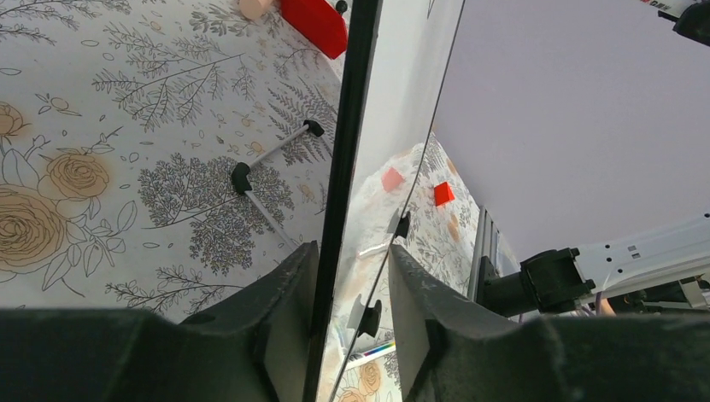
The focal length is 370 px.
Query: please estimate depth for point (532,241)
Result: Depth: 0.87 metres.
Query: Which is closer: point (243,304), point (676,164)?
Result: Point (243,304) is in front.
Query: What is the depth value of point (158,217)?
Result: Estimated at 0.22 metres.
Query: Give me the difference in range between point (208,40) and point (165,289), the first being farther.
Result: by 0.13 metres
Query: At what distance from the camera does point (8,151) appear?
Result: The camera is 0.17 metres from point (8,151).
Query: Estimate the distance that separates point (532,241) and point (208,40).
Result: It's about 0.81 metres.
